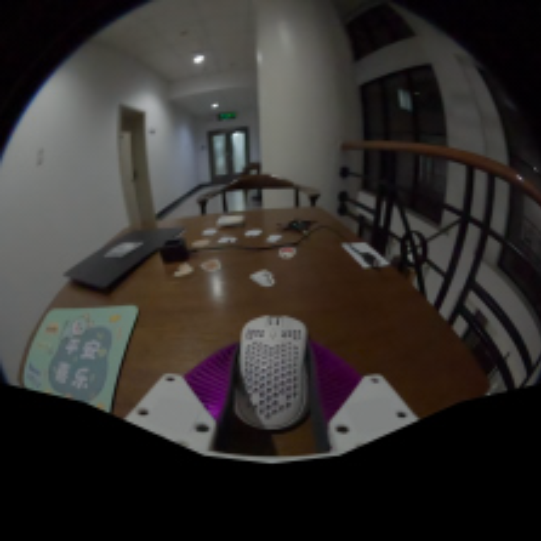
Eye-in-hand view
The z-distance from the camera to pixel (265, 163) is 1.60 m.
The camera sees pixel (413, 200) at a depth of 3.46 m.
A straight line from pixel (270, 372) to pixel (413, 200) would be 4.70 m long.
Given pixel (270, 372) and pixel (200, 112), the farther one from the lens is pixel (200, 112).
The depth of pixel (285, 382) is 0.12 m.
